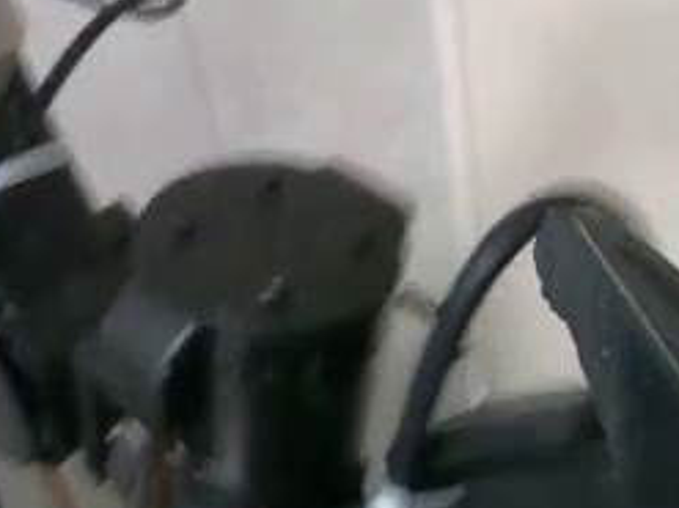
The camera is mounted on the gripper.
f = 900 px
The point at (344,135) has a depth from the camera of 80.0 centimetres.
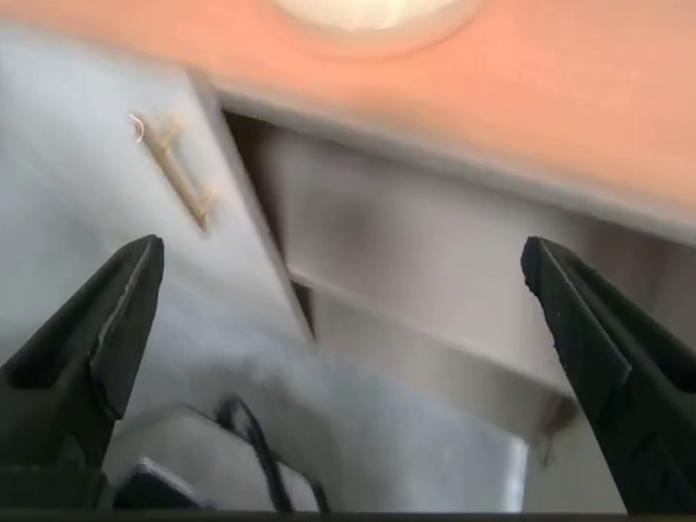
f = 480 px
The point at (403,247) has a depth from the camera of 52.3 centimetres.
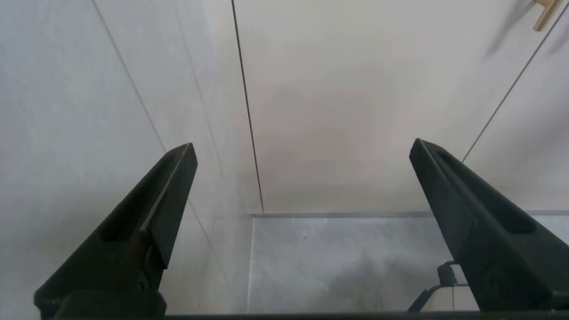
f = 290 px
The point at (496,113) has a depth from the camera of 45.7 centimetres.
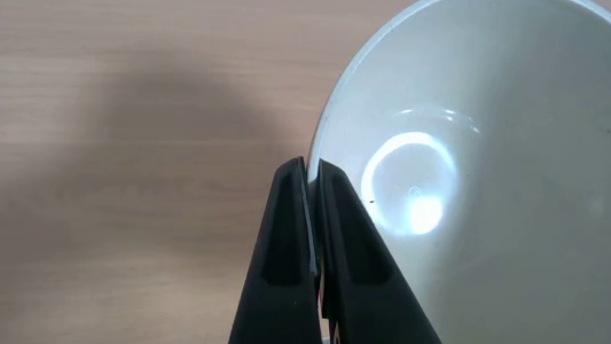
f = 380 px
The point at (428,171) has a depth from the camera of 16.5 centimetres.
